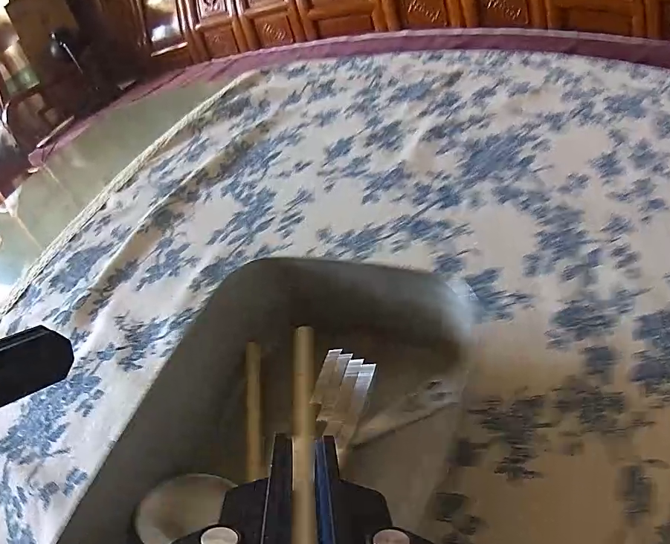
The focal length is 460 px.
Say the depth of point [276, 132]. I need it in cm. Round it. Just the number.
48
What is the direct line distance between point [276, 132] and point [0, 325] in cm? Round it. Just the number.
35
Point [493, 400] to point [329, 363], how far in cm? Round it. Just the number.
8
